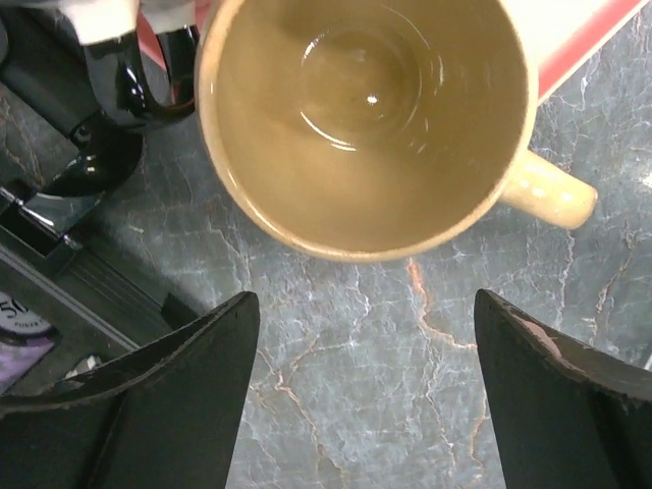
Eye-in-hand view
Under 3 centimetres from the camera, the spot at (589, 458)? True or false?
False
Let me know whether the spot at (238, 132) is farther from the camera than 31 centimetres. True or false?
False
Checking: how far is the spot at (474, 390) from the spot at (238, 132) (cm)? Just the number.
22.0
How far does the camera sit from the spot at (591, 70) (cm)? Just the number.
18.6
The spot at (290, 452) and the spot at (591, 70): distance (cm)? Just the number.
27.8
